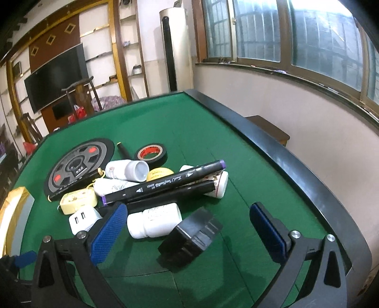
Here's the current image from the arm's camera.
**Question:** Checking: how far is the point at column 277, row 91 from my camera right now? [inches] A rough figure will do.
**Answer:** about 32 inches

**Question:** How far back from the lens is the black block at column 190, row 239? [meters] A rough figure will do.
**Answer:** about 0.10 meters

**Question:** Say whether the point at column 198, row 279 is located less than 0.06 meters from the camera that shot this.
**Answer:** no

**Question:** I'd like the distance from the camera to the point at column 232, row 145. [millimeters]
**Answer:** about 286 millimeters

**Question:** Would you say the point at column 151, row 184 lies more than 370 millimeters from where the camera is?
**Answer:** no

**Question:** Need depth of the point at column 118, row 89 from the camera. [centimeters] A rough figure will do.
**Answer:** about 188 centimeters

